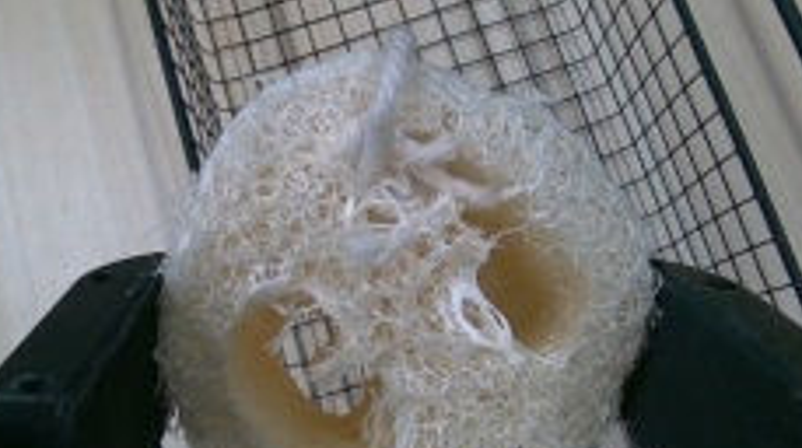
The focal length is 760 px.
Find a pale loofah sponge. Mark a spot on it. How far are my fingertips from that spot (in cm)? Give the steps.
Where the fingertips would meet: at (384, 292), depth ≈ 11.2 cm
Pale loofah sponge: at (411, 225), depth ≈ 7.6 cm
Ahead = object depth - fingertip depth = 7.6 - 11.2 = -3.6 cm
Right of the fingertips ≈ 0.0 cm
Down from the fingertips ≈ -0.9 cm
Total distance = √(ahead² + right² + down²) = √((-3.6)² + 0.0² + (-0.9)²) = 3.7 cm
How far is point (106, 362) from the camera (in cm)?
7.2
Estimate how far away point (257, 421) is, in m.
0.080
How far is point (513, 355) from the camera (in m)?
0.077
